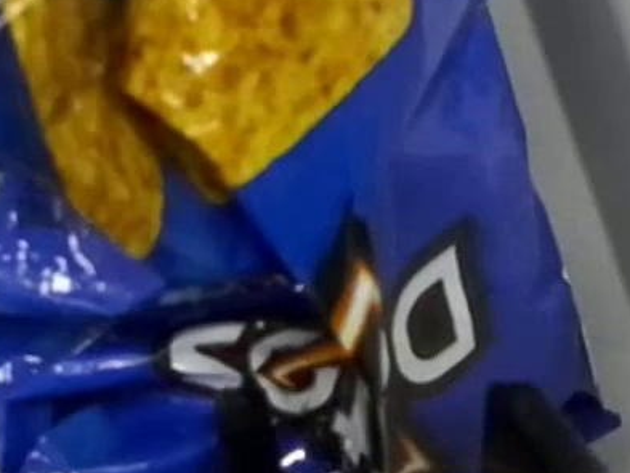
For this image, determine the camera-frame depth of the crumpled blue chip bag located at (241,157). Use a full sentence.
In camera coordinates, the crumpled blue chip bag located at (241,157) has a depth of 14.1 centimeters.
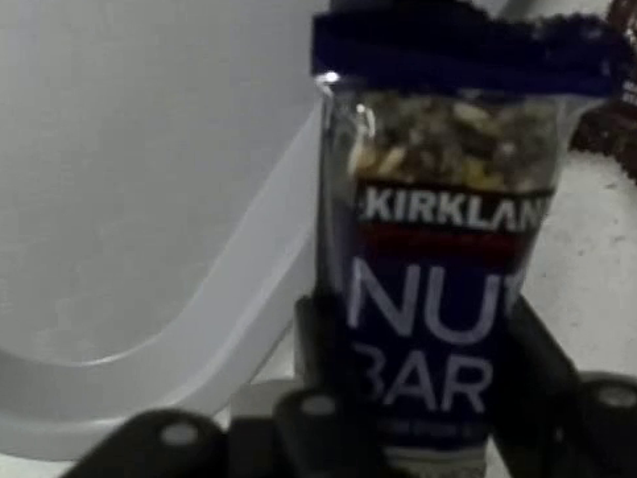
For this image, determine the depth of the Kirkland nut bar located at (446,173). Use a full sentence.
In camera coordinates, the Kirkland nut bar located at (446,173) has a depth of 13.7 centimeters.
